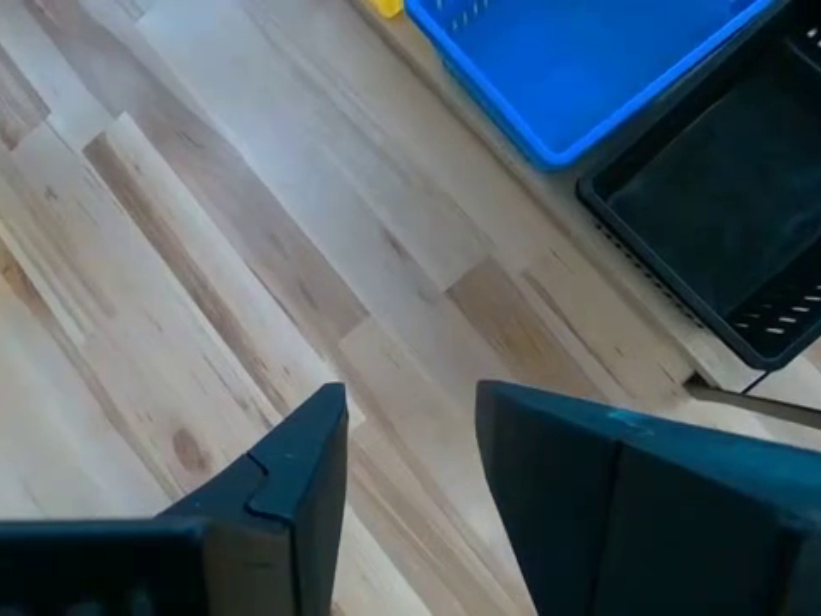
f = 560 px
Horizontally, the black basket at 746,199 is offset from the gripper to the right.
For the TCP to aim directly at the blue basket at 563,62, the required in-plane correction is 10.8 centimeters to the right and 7.8 centimeters up.
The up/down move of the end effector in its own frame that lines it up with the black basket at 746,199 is 0.7 centimeters up.
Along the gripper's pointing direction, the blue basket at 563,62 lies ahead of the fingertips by 26.5 centimeters.
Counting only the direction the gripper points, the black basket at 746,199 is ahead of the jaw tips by 20.4 centimeters.
